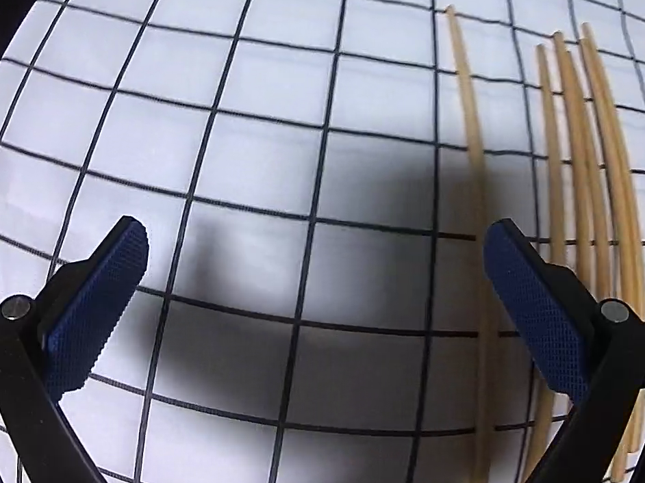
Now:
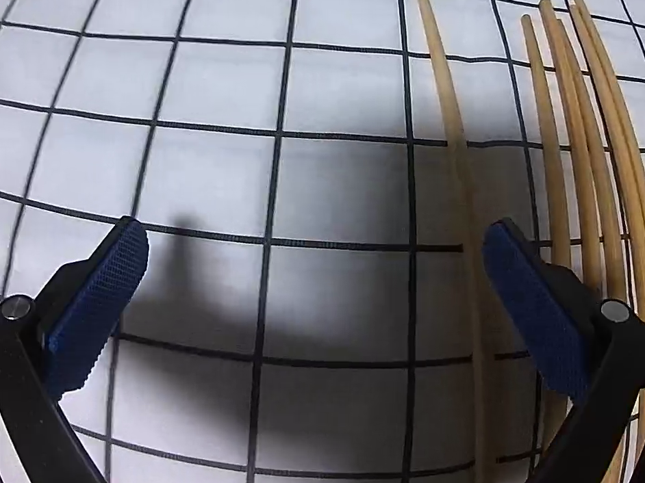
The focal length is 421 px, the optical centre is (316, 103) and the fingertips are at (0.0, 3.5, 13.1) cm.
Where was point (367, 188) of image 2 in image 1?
[399, 180]
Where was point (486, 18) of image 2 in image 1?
[506, 44]
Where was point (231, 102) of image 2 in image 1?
[284, 98]
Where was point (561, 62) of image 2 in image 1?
[568, 89]
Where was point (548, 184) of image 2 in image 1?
[550, 191]
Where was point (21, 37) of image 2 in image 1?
[84, 20]
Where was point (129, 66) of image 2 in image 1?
[190, 57]
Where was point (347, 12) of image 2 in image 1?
[387, 29]
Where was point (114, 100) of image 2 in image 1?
[176, 86]
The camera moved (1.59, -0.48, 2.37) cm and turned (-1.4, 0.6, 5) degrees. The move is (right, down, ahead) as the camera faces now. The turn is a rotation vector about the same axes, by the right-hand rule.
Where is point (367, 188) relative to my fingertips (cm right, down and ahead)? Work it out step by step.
Match in image 1: (399, 180)
Lens distortion: small
With the camera's turn undone = (399, 180) rotated by (1.4, -0.6, -5) degrees = (400, 162)
Shift in x = 400 - 367 = 33 px
Pixels from centre = 400 - 316 = 84 px
Depth = (focal length × move right - pixels from centre × move ahead) / shift = (421 × 1.59 - 84 × 2.37) / 33 = (669.39 - 199.08) / 33 = 470.31 / 33 = 14.3 cm
Right of the camera = (x - centre x) × depth / focal length = (367 - 316) × 14.3 / 421 = 1.7 cm
Down from the camera = (y - centre y) × depth / focal length = (188 - 103) × 14.3 / 421 = 2.9 cm
Offset = (right, down, depth) - fingertips = (1.7, 2.9, 14.3) - (0.0, 3.5, 13.1) = (1.7, -0.6, 1.2) cm
Between the fingers? maybe
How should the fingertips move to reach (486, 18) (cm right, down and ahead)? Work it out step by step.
Match in image 1: (506, 44)
Lens distortion: too large to triangulate
Depth ≈ 18.0 cm
Right of the camera ≈ 7.8 cm
Down from the camera ≈ -3.9 cm
Offset = (right, down, depth) - fingertips = (7.8, -3.9, 18.0) - (0.0, 3.5, 13.1) = (7.8, -7.4, 4.9) cm
Between the fingers? no
